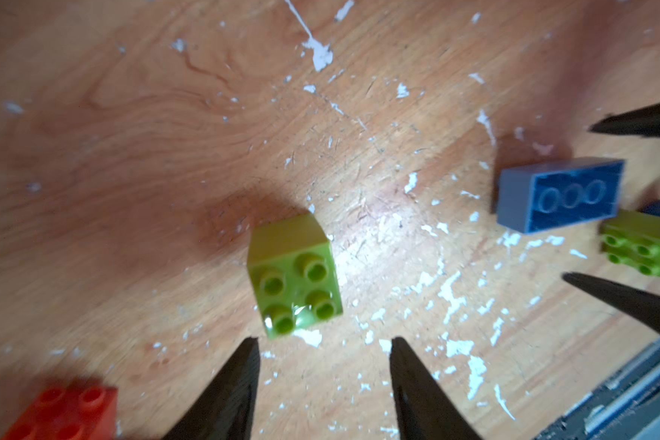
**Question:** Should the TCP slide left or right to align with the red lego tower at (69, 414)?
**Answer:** left

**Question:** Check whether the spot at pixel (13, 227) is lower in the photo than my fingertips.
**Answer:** no

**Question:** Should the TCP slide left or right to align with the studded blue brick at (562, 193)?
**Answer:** right

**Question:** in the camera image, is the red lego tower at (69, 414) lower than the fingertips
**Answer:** yes

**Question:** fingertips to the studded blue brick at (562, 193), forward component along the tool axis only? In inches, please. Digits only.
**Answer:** 2.5

